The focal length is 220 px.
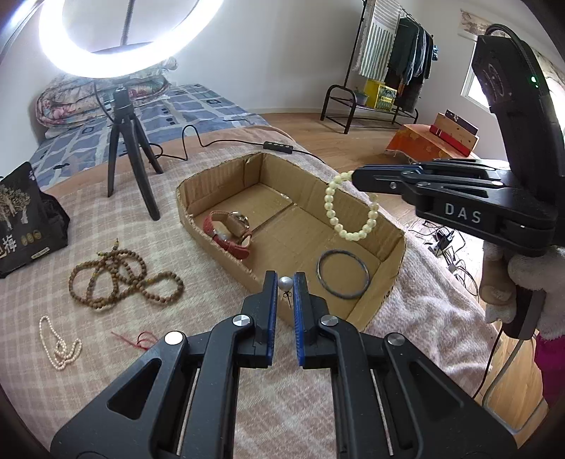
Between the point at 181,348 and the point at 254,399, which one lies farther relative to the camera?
the point at 254,399

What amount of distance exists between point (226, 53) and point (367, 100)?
1353 millimetres

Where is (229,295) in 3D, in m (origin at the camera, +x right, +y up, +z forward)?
(-0.058, -0.080, 0.224)

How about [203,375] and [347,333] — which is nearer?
[203,375]

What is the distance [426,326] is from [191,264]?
1.009 feet

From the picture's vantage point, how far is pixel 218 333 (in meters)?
0.069

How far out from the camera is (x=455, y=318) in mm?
221

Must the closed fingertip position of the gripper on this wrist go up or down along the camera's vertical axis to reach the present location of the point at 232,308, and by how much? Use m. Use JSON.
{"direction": "down", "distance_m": 0.056}

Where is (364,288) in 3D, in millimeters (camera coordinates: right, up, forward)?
(100, -80, 245)

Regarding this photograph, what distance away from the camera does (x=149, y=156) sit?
1.064 ft

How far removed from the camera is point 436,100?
191.4 centimetres

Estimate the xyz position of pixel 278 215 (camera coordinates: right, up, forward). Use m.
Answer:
(-0.007, 0.011, 0.319)

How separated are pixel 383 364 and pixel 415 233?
3.299 ft

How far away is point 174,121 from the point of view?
2.027ft

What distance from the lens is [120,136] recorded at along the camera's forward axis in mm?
515

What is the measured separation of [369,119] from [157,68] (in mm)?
2306

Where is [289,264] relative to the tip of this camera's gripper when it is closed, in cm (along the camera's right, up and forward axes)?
(0.8, -1.6, 13.1)

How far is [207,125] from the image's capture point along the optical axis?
59.5 centimetres

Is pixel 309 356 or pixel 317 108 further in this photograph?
pixel 317 108

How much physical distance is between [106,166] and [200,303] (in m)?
0.403

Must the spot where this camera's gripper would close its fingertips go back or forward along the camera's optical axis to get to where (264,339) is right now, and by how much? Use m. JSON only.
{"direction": "back", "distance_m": 0.059}

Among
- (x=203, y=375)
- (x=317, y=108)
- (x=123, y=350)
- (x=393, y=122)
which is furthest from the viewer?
(x=393, y=122)

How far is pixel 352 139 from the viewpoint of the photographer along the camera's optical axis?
5.246 ft

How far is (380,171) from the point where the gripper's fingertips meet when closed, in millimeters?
99

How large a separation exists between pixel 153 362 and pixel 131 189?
1.217 feet

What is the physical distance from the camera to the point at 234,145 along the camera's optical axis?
1.567ft

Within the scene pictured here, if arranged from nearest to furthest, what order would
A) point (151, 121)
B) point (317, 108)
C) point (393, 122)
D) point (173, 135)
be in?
point (173, 135) < point (151, 121) < point (317, 108) < point (393, 122)
